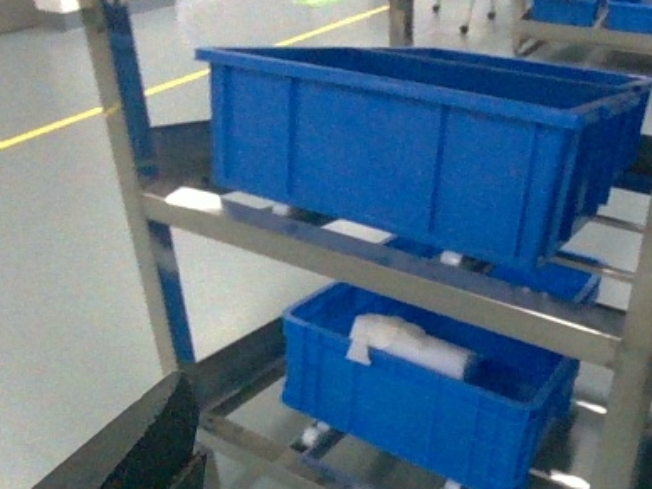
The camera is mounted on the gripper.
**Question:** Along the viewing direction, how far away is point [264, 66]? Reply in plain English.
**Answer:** Point [264, 66] sits about 0.797 m away.

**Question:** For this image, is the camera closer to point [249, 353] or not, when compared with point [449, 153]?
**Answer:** Nope.

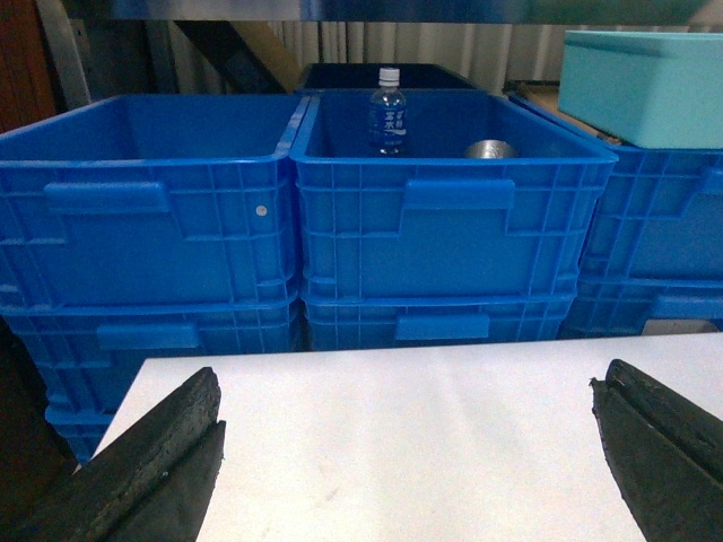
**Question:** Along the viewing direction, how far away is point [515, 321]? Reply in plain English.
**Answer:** Point [515, 321] sits about 0.532 m away.

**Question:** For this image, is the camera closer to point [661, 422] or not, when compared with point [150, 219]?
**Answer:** Yep.

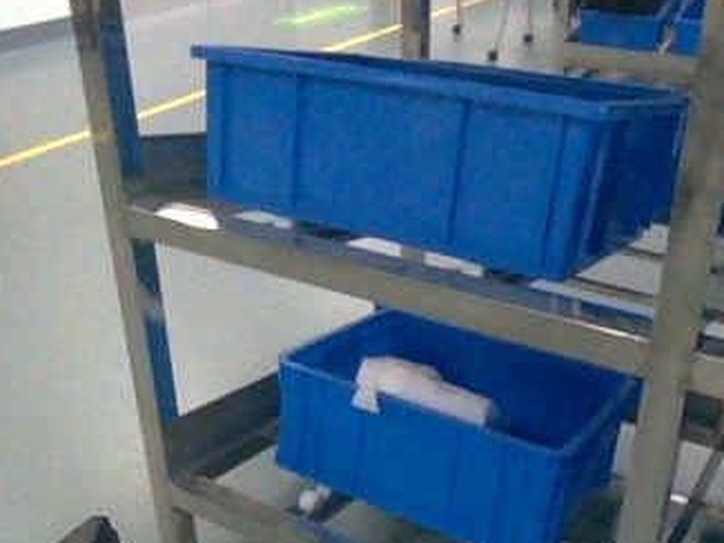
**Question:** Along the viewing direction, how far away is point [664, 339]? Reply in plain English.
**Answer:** Point [664, 339] sits about 0.753 m away.

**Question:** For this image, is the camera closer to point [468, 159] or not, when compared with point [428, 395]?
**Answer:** Yep.

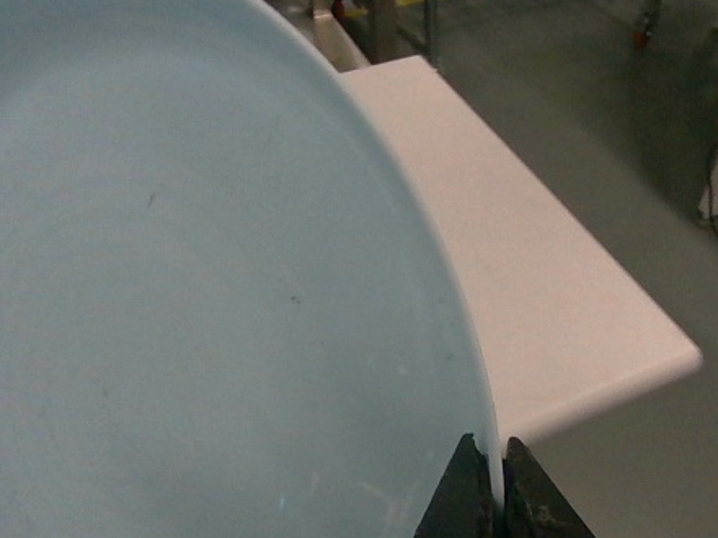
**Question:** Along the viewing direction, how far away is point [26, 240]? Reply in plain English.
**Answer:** Point [26, 240] sits about 0.151 m away.

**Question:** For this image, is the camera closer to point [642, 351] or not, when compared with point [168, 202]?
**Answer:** Nope.

